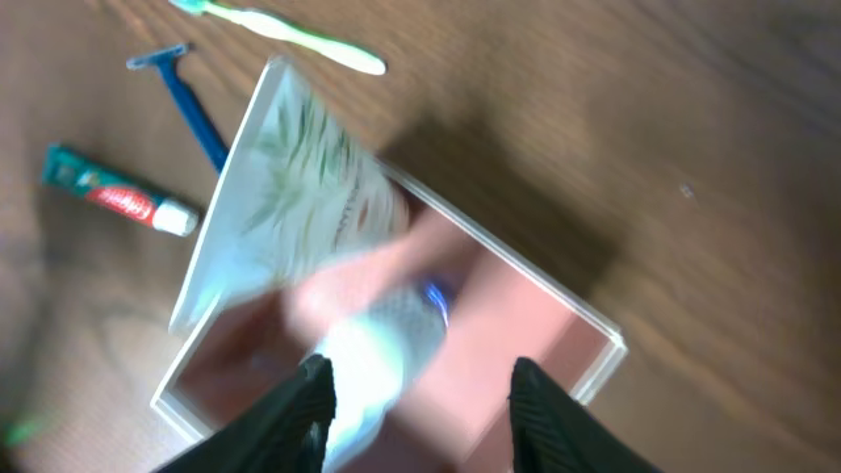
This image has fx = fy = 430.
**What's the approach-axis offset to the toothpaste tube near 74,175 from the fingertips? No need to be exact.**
about 26 centimetres

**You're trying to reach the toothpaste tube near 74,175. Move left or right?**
left

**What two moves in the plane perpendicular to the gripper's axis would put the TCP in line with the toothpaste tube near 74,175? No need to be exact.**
left by 28 centimetres, then down by 3 centimetres

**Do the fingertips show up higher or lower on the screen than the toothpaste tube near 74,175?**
lower

